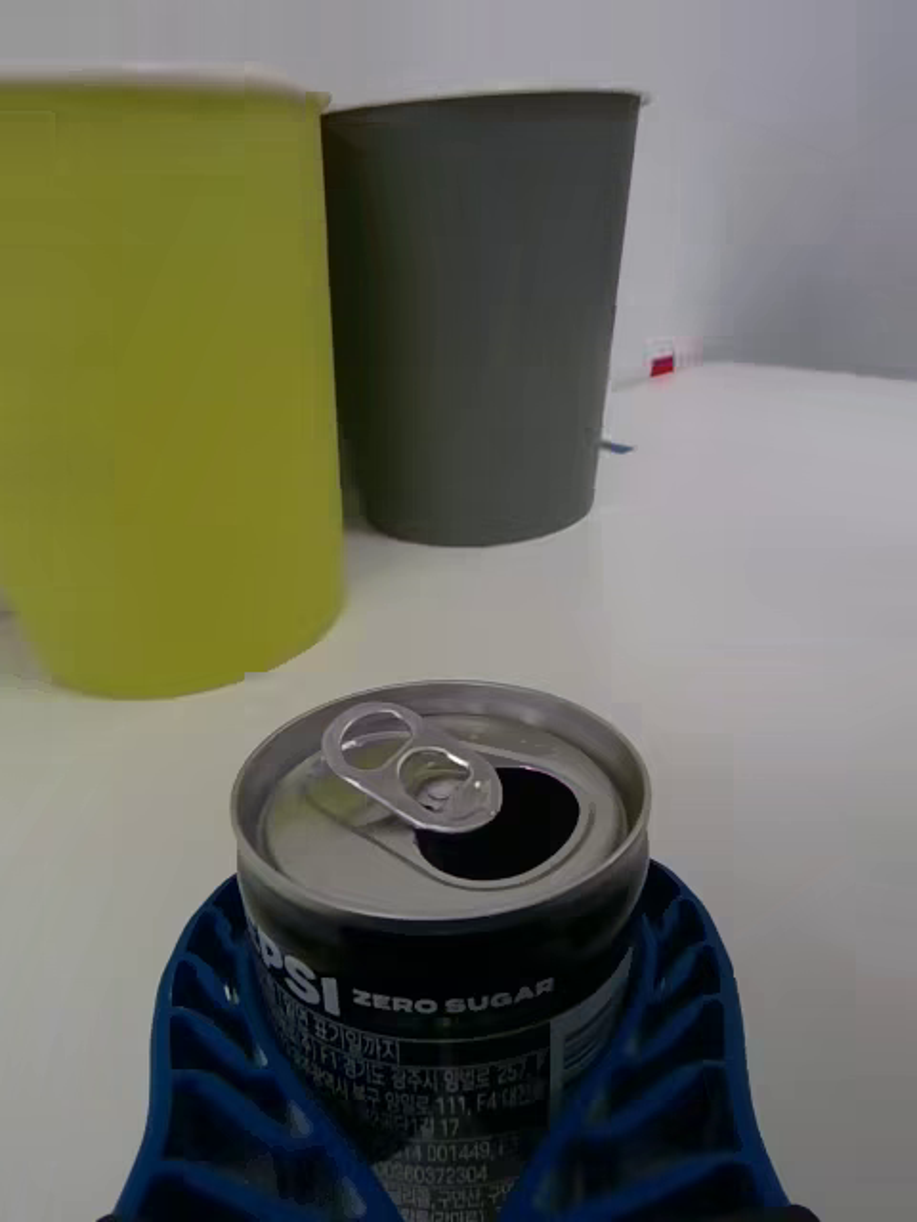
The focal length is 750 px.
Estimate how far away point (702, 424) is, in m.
0.638
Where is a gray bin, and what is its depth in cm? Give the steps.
Pixel: (476, 287)
Edge pixels: (480, 97), (495, 543)
Apparent span = √((495 − 480)² + (543 − 97)²) = 446 px
Actual span ≈ 22.4 cm
Distance from the camera = focal length × actual span / apparent span = 750 × 22.4 / 446 = 37.7 cm
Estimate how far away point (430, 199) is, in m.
0.349
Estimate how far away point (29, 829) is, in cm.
27.0
